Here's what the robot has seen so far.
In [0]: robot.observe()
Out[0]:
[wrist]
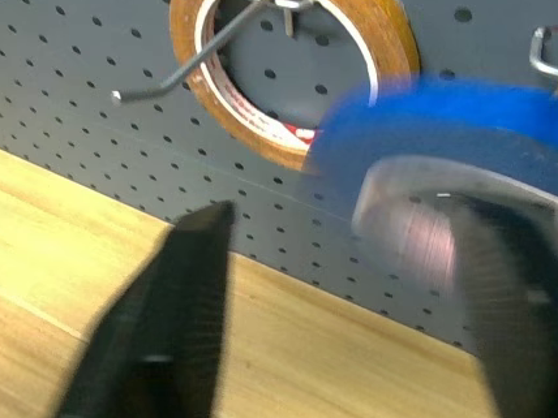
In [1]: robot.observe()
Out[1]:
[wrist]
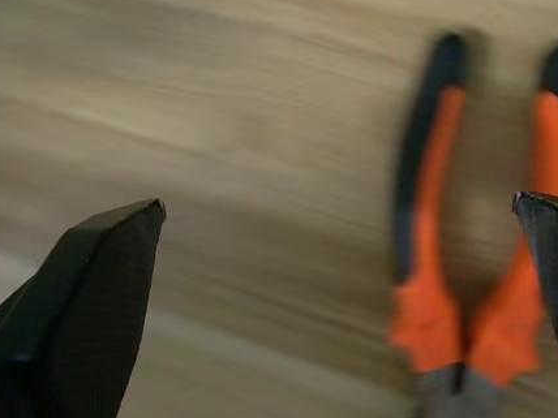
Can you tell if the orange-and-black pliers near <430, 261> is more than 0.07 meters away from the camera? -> yes
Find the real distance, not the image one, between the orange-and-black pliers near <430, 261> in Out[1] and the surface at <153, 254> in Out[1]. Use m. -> 0.089
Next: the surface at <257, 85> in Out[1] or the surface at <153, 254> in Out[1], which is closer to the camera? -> surface at <153, 254> in Out[1]
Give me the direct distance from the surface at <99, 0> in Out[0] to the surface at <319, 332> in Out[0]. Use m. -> 0.237
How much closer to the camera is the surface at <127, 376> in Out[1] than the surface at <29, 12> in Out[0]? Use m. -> 0.196
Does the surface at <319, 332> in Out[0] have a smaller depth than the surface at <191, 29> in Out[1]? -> no
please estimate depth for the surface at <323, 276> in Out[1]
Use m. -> 0.181
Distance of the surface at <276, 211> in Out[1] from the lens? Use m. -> 0.185
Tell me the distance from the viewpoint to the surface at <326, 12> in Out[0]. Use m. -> 0.185
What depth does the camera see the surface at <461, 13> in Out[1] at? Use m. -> 0.178
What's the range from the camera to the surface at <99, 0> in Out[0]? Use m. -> 0.246
